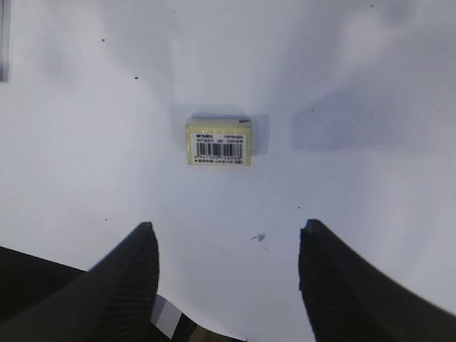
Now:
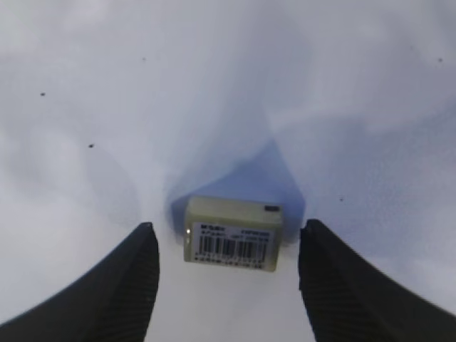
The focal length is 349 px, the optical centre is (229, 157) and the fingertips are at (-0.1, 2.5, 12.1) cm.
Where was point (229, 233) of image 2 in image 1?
[215, 139]
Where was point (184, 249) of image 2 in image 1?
[187, 154]
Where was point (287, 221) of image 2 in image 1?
[255, 128]
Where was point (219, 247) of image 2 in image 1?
[210, 150]
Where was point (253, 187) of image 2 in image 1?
[233, 106]
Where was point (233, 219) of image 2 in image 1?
[218, 129]
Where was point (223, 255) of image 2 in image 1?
[213, 156]
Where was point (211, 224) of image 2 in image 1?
[203, 133]
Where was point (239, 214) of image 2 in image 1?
[223, 125]
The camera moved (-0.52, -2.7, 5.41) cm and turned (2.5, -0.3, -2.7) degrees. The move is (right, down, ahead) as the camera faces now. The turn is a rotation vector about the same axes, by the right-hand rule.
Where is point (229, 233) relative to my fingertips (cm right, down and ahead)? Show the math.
In image 1: (215, 139)
Lens distortion: small
With the camera's turn undone = (215, 139) rotated by (-2.5, 0.3, 2.7) degrees = (217, 154)
Shift in y = 154 - 233 = -79 px
Pixels from centre = 154 - 157 = -3 px
Depth = (focal length × move down - pixels from centre × move ahead) / shift = (349 × (-2.7) - (-3) × 5.41) / (-79) = (-942.3 - (-16.23)) / (-79) = -926.07 / (-79) = 11.7 cm
Right of the camera = (x - centre x) × depth / focal length = (229 - 229) × 11.7 / 349 = 0.0 cm
Down from the camera = (y - centre y) × depth / focal length = (233 - 157) × 11.7 / 349 = 2.5 cm
From the fingertips = (right, down, depth) - fingertips = (0.0, 2.5, 11.7) - (-0.1, 2.5, 12.1) = (0.1, 0.0, -0.4) cm
Between the fingers? yes
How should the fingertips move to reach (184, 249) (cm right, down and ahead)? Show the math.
In image 1: (187, 154)
Lens distortion: small
With the camera's turn undone = (187, 154) rotated by (-2.5, 0.3, 2.7) degrees = (189, 167)
Shift in y = 167 - 249 = -82 px
Pixels from centre = 167 - 157 = 10 px
Depth = (focal length × move down - pixels from centre × move ahead) / shift = (349 × (-2.7) - 10 × 5.41) / (-82) = (-942.3 - 54.1) / (-82) = -996.4 / (-82) = 12.2 cm
Right of the camera = (x - centre x) × depth / focal length = (184 - 229) × 12.2 / 349 = -1.6 cm
Down from the camera = (y - centre y) × depth / focal length = (249 - 157) × 12.2 / 349 = 3.2 cm
From the fingertips = (right, down, depth) - fingertips = (-1.6, 3.2, 12.2) - (-0.1, 2.5, 12.1) = (-1.5, 0.7, 0.1) cm
Between the fingers? yes
